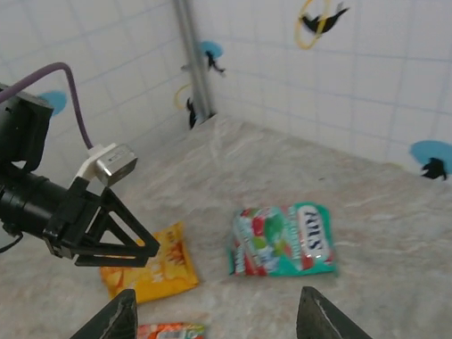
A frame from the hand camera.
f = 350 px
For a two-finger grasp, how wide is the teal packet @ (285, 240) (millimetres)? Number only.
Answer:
154
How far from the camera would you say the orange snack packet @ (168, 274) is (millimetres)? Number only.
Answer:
511
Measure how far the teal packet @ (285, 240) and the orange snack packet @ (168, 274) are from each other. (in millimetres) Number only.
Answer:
178
